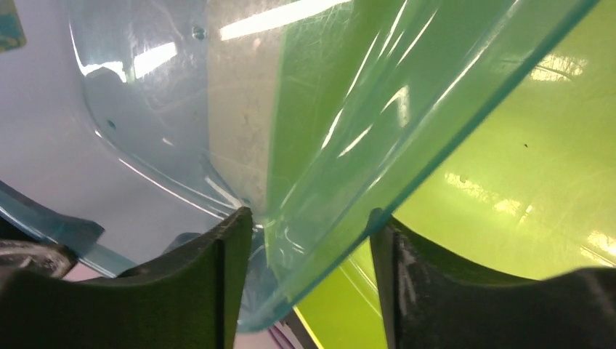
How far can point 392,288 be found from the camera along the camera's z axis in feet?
0.34

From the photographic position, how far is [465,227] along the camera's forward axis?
229mm

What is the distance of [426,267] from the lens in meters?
0.08

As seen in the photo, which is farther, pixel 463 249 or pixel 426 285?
pixel 463 249

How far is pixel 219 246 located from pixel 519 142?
0.19 meters

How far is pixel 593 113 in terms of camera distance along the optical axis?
16.0 centimetres

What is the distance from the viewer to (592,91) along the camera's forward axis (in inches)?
6.25

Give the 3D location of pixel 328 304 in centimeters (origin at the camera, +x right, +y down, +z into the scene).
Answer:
(1.5, 12.3, 31.1)

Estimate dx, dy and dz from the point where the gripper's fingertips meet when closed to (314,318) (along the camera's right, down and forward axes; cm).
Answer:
(0.2, 11.7, 15.1)

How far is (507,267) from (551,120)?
9.7 cm

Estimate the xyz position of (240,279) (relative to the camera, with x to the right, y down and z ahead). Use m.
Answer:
(-0.029, 0.039, 0.124)

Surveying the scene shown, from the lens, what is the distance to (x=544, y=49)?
0.17 meters

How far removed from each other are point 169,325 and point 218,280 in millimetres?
31

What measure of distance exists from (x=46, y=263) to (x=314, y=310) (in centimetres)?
22.2

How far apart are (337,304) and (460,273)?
262 millimetres

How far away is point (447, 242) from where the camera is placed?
0.795 ft

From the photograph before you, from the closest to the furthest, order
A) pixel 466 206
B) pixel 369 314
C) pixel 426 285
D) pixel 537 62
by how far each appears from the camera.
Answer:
pixel 426 285 < pixel 537 62 < pixel 466 206 < pixel 369 314

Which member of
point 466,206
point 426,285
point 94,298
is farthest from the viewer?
point 466,206

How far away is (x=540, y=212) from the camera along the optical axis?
0.19 metres

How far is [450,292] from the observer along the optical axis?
0.201ft

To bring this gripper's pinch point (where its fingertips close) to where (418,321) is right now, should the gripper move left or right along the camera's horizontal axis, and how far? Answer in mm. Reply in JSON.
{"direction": "right", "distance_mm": 28}

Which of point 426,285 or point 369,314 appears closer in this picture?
point 426,285

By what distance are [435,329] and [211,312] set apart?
0.195 ft

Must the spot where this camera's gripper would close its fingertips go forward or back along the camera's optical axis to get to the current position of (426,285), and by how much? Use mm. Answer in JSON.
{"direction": "back", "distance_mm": 76}

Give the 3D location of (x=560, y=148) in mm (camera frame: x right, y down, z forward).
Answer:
(138, -17, 174)

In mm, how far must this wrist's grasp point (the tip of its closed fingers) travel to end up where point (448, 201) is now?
135
